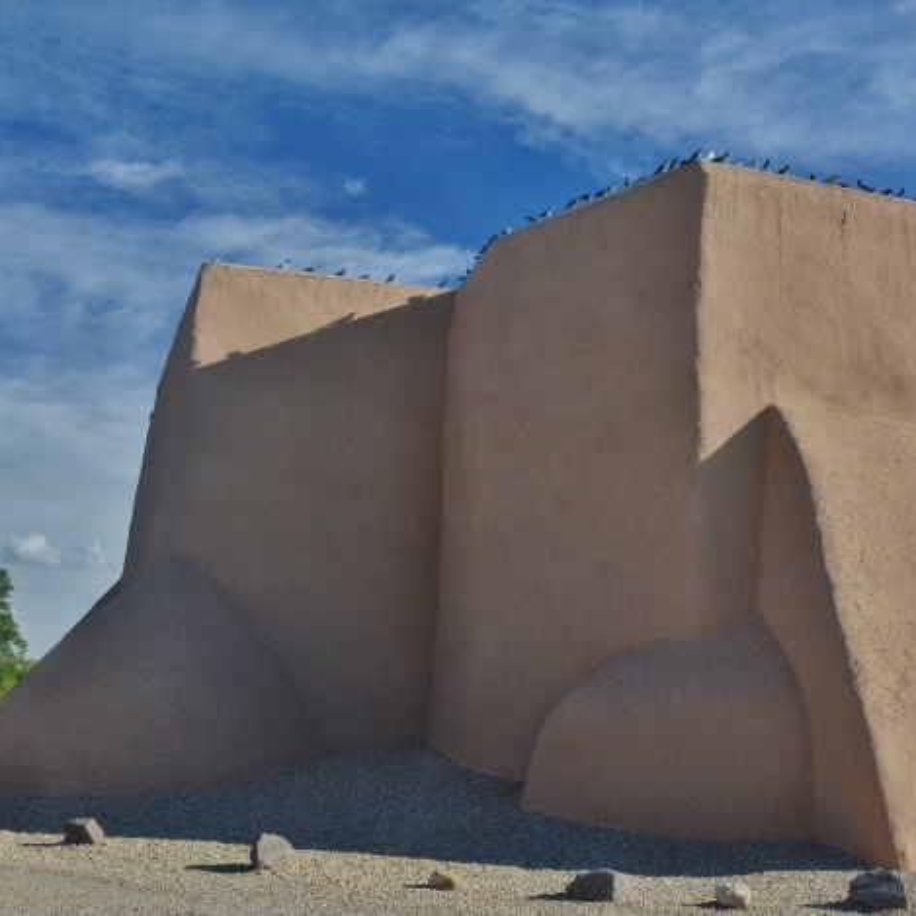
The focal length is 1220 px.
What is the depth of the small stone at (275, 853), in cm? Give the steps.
Edges: (250, 852), (295, 852)
True span ≈ 32.6 cm
Span in the image = 295 - 250 = 45 px
Depth = focal length · true span / span in the image = 1220 · 32.6 / 45 = 883.8 cm
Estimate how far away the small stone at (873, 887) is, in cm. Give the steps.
Edges: (847, 890), (907, 890)
True span ≈ 38.2 cm
Span in the image = 907 - 847 = 60 px
Depth = focal length · true span / span in the image = 1220 · 38.2 / 60 = 776.7 cm
